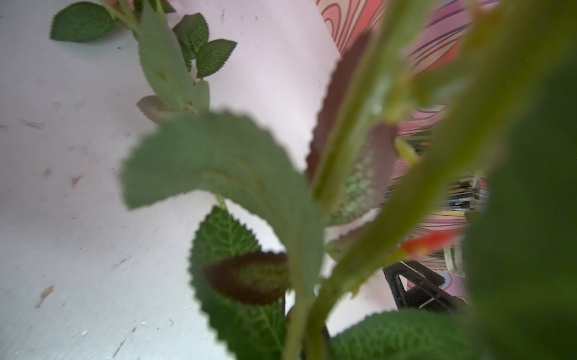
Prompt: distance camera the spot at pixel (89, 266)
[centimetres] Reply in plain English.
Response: Along the camera's viewing axis, the spot at pixel (89, 266) is 13 cm out.

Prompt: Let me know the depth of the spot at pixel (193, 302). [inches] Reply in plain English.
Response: The spot at pixel (193, 302) lies at roughly 7 in from the camera.

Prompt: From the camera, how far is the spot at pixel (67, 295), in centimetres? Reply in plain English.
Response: The depth of the spot at pixel (67, 295) is 12 cm.

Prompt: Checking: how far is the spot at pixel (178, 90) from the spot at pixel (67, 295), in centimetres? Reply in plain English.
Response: Straight-line distance, the spot at pixel (178, 90) to the spot at pixel (67, 295): 14 cm.

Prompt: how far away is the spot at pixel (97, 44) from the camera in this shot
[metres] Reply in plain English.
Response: The range from the camera to the spot at pixel (97, 44) is 0.14 m.

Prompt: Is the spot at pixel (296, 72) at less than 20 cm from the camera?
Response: No.

